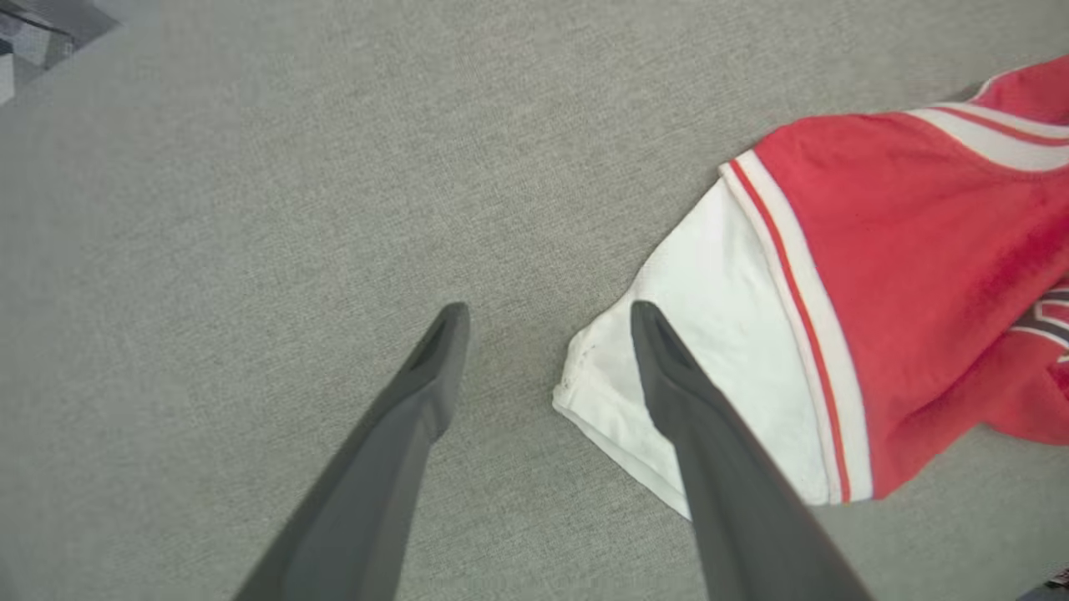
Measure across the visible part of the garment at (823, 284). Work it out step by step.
Actual size ≈ 16.9 cm
Endpoints: (786, 126), (874, 496)
Size in the image = √((874 - 786)² + (496 - 126)²) = 380 px
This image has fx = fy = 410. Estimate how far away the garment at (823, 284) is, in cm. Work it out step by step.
Depth = focal length · actual size / size in the image = 410 · 16.9 / 380 = 18.2 cm
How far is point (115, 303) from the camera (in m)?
0.189
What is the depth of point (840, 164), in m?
0.173
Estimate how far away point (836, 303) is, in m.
0.172
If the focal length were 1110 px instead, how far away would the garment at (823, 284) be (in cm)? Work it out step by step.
Depth = focal length · actual size / size in the image = 1110 · 16.9 / 380 = 49.4 cm
